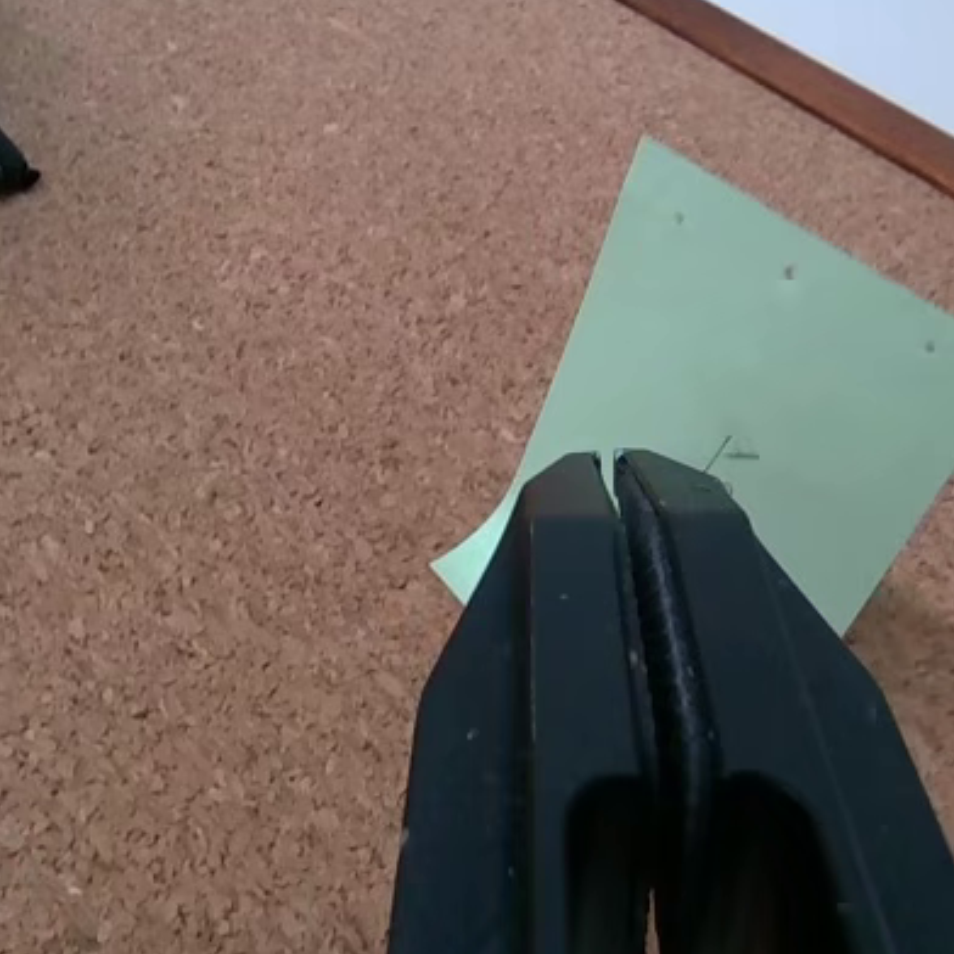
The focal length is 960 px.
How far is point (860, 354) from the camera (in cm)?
10.2
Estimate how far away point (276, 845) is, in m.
0.115
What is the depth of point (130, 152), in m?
0.203
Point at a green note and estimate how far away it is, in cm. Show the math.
Location: (770, 349)
Edge pixels: (559, 371), (890, 566)
Apparent size = √((890 - 559)² + (566 - 371)²) = 384 px
Physical size ≈ 4.5 cm
Depth = focal length × physical size / apparent size = 960 × 4.5 / 384 = 11.2 cm
